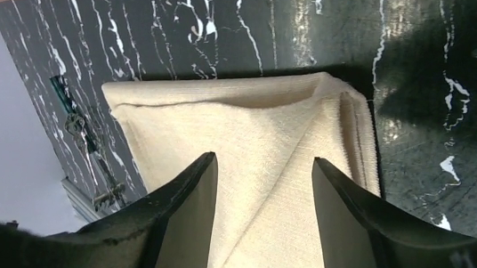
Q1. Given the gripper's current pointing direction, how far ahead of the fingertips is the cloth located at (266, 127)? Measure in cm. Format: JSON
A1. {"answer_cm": 3.6}

